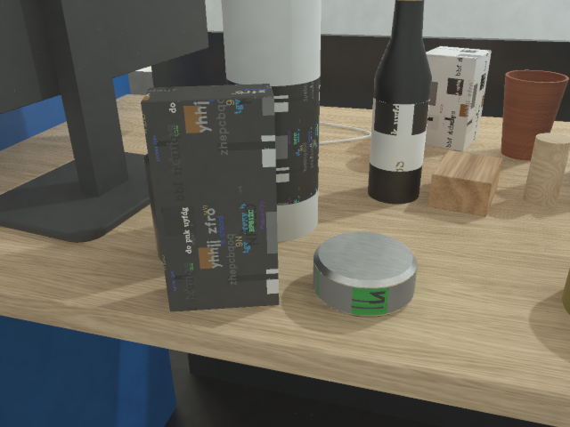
### What's the range from the camera to the block at x=465, y=182? Give it in cm.
About 55.9 centimeters.

### the cup at x=529, y=109 vs the can at x=364, y=274, which is further away
The cup.

### how far away is the box at x=215, y=193 from the camera in this shot
Give it in cm.
About 38.1 centimeters.

### how much deeper in the frame is the spot at pixel x=492, y=90 than the spot at pixel x=270, y=157
Give it in cm.
About 63.5 centimeters.

### Depth-wise, which is further back, the spot at pixel x=215, y=150 or the spot at pixel x=321, y=188?
The spot at pixel x=321, y=188.

### How far away does the spot at pixel x=280, y=207 sit from the point where this was shot? Give it in cm.
About 50.8 centimeters.

### Checking: how far is the spot at pixel x=249, y=29 from my camera right now? Give it in cm.
About 43.7 centimeters.

### does the camera sit more than 67 centimeters from the spot at pixel x=234, y=22
Reply YES or NO.
NO.

